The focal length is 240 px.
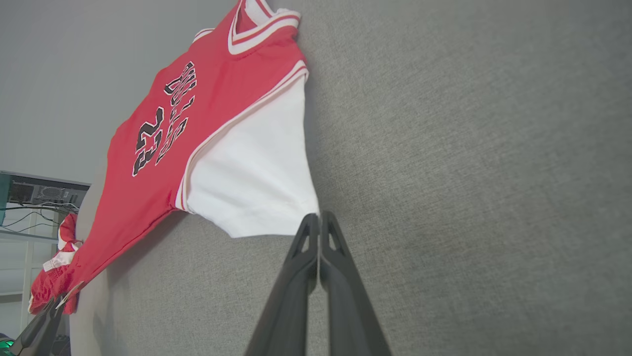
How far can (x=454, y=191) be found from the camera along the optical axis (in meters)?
0.123

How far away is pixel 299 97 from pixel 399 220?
100 millimetres

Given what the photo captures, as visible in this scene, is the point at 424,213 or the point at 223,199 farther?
the point at 223,199

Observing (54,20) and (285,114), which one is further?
(54,20)

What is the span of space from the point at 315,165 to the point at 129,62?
0.634 meters

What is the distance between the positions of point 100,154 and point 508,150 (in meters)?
1.060

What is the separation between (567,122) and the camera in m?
0.103

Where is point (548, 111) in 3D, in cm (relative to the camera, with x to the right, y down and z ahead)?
(10.8, -3.0, 10.8)

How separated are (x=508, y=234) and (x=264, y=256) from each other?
0.142m

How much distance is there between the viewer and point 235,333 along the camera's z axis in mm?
180

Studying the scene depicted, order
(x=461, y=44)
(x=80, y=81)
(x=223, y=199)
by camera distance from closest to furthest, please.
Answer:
(x=461, y=44), (x=223, y=199), (x=80, y=81)

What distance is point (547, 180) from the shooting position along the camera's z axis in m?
0.104

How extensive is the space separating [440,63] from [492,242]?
3.97 inches

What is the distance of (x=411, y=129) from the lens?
0.141m

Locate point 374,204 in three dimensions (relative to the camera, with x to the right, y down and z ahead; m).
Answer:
(0.035, 0.017, 0.144)

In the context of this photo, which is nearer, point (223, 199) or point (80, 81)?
point (223, 199)

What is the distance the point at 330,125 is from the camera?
17.1cm

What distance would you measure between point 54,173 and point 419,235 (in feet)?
3.874

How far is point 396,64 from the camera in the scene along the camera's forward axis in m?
0.154

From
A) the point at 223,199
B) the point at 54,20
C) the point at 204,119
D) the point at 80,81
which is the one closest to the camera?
the point at 223,199

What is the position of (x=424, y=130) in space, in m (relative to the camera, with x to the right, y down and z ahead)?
(0.062, -0.026, 0.137)

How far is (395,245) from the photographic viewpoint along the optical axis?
13.4cm

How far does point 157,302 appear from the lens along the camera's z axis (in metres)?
0.245
